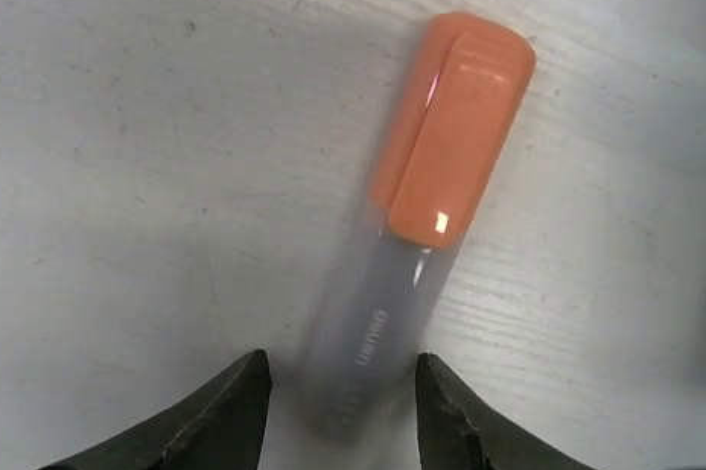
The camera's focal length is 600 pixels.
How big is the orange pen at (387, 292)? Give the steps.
Actual size ≈ 11.3 cm
Edge pixels: (325, 463), (487, 20)
Size in pixels = √((487 − 325)² + (463 − 20)²) = 472 px
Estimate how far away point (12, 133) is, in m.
0.13
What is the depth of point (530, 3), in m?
0.12
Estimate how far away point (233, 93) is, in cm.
12.7
